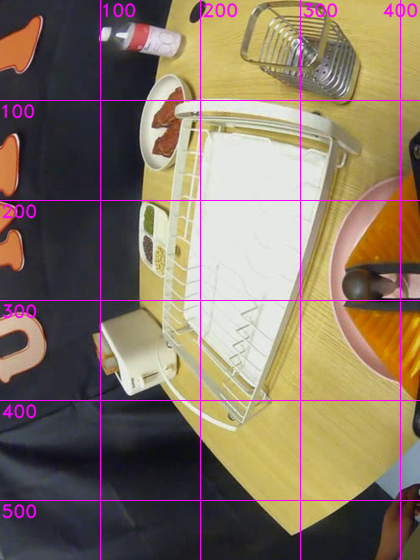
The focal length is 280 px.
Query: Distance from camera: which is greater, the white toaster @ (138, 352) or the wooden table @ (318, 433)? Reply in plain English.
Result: The more distant is the white toaster.
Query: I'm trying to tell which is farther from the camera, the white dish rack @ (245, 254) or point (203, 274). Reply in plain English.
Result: It would be point (203, 274).
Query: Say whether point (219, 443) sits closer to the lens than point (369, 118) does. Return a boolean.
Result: false
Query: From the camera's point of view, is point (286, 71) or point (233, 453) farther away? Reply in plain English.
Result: The more distant is point (233, 453).
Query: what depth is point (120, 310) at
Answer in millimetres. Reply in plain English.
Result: 898 millimetres, roughly.
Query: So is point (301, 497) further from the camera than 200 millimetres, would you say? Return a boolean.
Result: true
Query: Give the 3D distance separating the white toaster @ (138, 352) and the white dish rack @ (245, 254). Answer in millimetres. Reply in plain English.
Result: 367 millimetres
